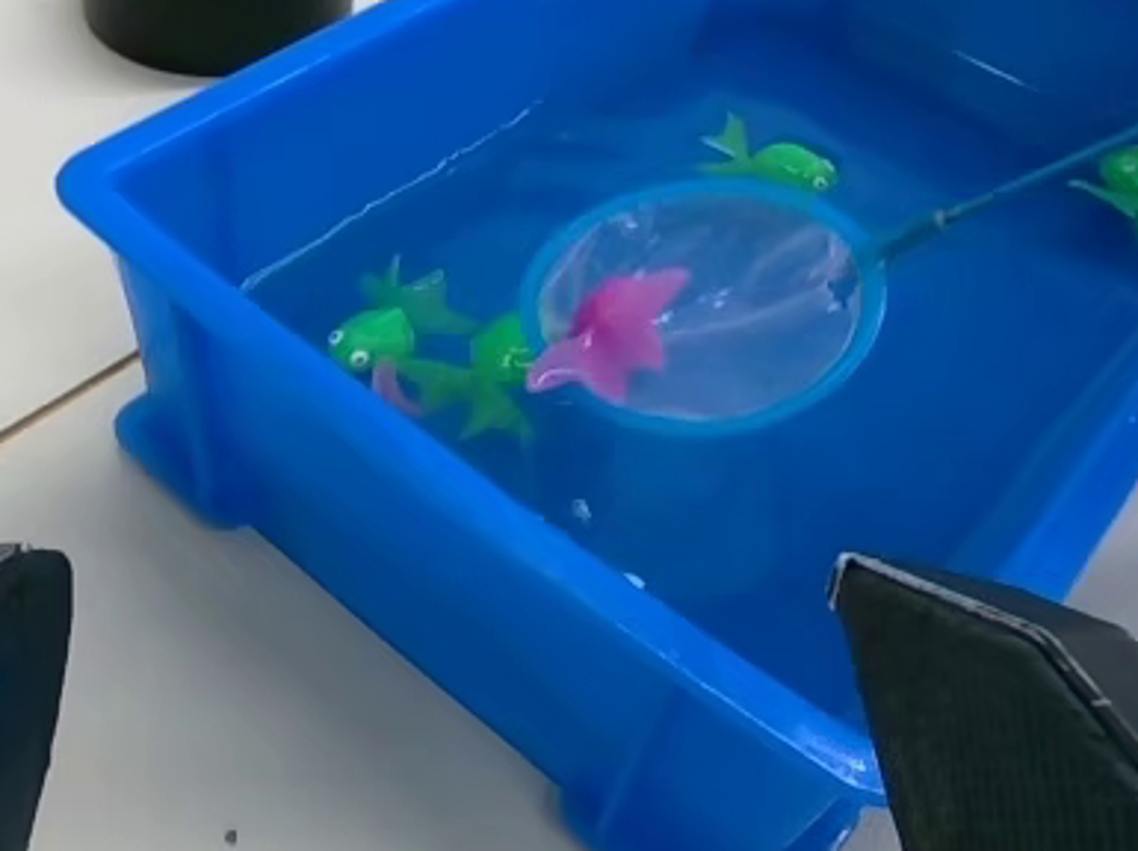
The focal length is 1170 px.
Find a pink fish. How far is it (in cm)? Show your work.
Position in the image: (613, 344)
Opposite edges: (579, 307), (651, 368)
Span in pixels = sqrt((651 - 579)^2 + (368 - 307)^2) = 94 px
Actual span ≈ 2.1 cm
Distance from the camera = focal length * actual span / span in pixels = 1170 * 2.1 / 94 = 26.1 cm
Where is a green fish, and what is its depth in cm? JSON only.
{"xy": [421, 299], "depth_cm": 26.6}
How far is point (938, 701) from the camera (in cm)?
8.3
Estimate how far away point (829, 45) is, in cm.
35.1
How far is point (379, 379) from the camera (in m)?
0.253
